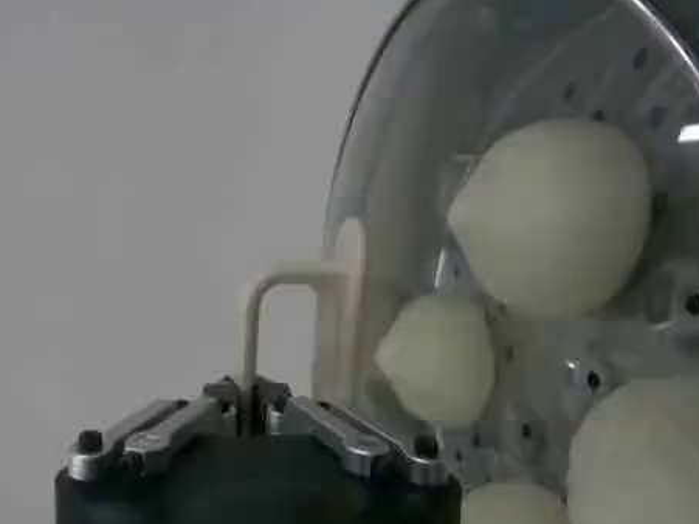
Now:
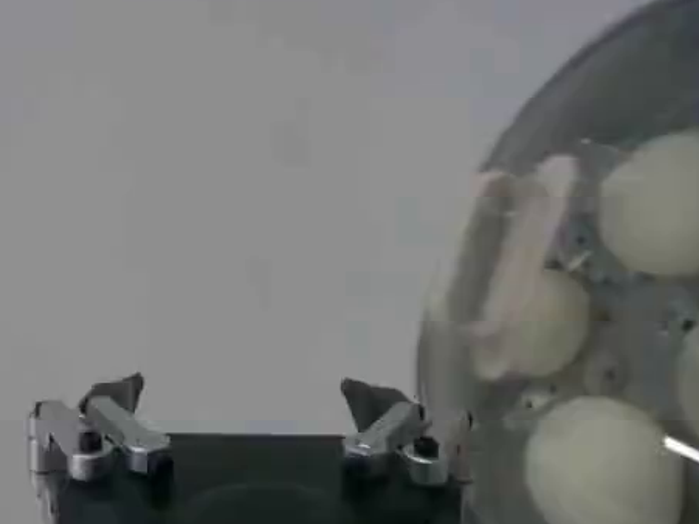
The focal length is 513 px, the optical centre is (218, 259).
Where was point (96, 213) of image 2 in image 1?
out of view
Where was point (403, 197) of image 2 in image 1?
[286, 210]
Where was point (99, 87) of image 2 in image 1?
out of view
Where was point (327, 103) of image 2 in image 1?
[164, 140]
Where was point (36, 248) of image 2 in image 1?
out of view
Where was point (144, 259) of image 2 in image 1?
[37, 381]
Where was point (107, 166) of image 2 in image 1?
out of view
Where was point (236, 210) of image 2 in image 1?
[112, 292]
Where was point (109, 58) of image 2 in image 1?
out of view
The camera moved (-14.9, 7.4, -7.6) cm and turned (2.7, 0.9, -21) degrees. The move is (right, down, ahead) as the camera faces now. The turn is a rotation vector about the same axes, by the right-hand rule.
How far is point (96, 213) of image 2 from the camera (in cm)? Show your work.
In image 1: out of view, so can't triangulate
Estimated depth ≈ 59.6 cm
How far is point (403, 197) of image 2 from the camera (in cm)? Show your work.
In image 1: (286, 210)
Lens distortion: small
With the camera's turn undone = (286, 210) rotated by (-2.7, -0.9, 21) degrees = (286, 260)
Parallax in x = 286 - 403 = -117 px
Pixels from centre = 286 - 218 = 68 px
Depth = (focal length · move right - pixels from centre · move ahead) / parallax = (513 · (-14.9) - 68 · (-7.6)) / (-117) = (-7643.7 - (-516.8)) / (-117) = -7126.9 / (-117) = 60.9 cm
